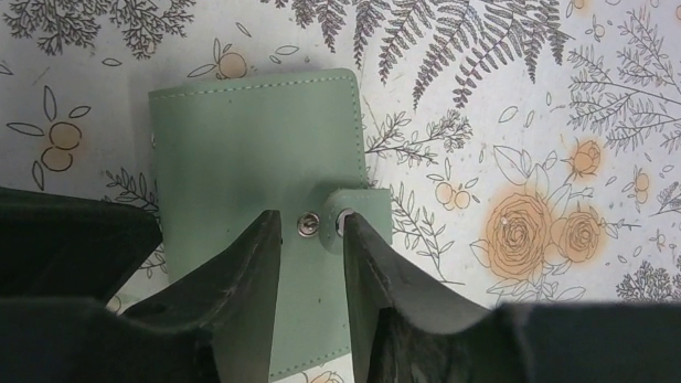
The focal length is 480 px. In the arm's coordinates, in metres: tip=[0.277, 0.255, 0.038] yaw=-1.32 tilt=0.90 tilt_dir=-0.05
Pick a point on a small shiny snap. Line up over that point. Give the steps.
Small shiny snap: at (307, 225)
Going straight down, the gripper lands at: (293, 217)
Error right in the picture ≈ 0.005 m
Error up in the picture ≈ -0.003 m
Picture right, in the arm's axes = (cos(yaw), sin(yaw)) = (cos(-1.32), sin(-1.32)) = (0.248, -0.969)
Picture up, in the arm's axes = (-sin(yaw), cos(yaw)) = (0.969, 0.248)
Move = error right × picture right + error up × picture up = 0.005 × (0.248, -0.969) + (-0.003) × (0.969, 0.248) = (-0.002, -0.006) m
Target = tip + move = (0.277, 0.255) + (-0.002, -0.006) = (0.275, 0.249) m
Distance to move = √((-0.002)² + (-0.006)²) = 0.006 m
Lined up before moving (within 0.02 m)? 0.006 < 0.02, so yes
